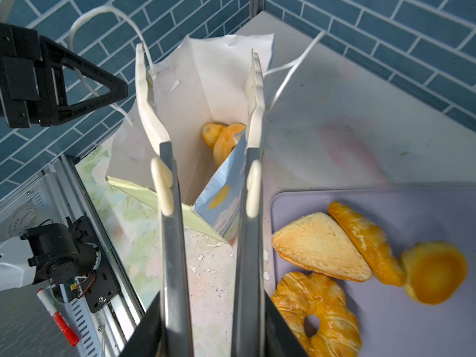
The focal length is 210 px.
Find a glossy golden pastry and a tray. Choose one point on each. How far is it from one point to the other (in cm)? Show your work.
Glossy golden pastry: at (367, 236), depth ≈ 32.3 cm
Tray: at (454, 214), depth ≈ 36.6 cm
Difference across the image ≈ 18.8 cm
Depth difference = 36.6 - 32.3 = 4.3 cm
Total distance = sqrt(difference across the image^2 + depth difference^2) = sqrt(18.8^2 + 4.3^2) = 19.3 cm
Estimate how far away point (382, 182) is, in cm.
41.1
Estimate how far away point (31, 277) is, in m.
0.323
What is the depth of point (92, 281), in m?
0.447
